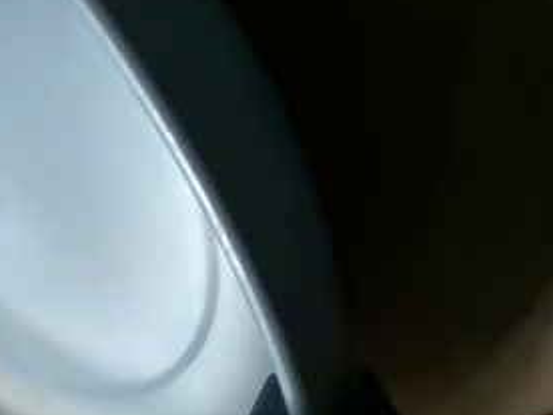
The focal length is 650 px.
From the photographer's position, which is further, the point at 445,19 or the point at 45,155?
the point at 45,155

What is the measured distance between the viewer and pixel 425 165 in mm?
102

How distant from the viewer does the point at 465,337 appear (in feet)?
0.374

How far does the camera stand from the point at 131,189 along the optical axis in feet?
0.407

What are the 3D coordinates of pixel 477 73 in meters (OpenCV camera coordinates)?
(0.029, -0.019, 0.090)

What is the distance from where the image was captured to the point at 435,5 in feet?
0.291

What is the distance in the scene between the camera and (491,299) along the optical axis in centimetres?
10.8

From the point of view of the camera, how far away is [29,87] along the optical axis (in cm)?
12.4

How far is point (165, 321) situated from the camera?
138mm

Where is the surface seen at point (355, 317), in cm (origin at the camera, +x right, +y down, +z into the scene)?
(1.5, 2.1, 12.4)

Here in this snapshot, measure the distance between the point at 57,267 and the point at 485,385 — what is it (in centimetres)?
9.2

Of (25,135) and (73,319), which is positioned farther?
(73,319)

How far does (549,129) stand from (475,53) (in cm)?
1.5

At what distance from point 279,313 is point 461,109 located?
4.3 cm

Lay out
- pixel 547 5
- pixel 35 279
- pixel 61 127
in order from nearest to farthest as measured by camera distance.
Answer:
pixel 547 5, pixel 61 127, pixel 35 279

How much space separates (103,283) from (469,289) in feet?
0.252

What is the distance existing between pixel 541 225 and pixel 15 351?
0.131 metres

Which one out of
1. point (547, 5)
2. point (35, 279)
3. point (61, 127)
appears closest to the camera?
point (547, 5)

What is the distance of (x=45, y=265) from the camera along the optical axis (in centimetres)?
14.7

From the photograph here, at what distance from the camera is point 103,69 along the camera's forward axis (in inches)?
4.47

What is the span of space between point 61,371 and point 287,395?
105 millimetres

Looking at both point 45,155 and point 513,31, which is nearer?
point 513,31

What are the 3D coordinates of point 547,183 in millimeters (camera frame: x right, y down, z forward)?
(40, -4, 93)
